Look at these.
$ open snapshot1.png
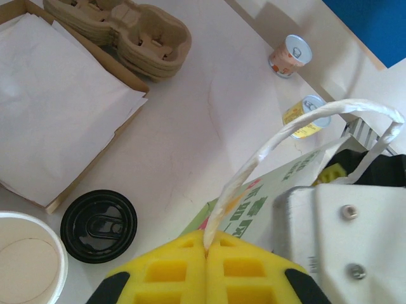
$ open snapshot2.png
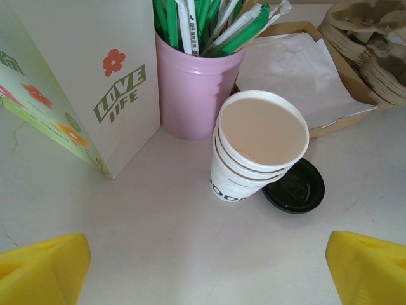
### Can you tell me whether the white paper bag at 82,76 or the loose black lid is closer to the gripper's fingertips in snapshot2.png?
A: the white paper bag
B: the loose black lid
A

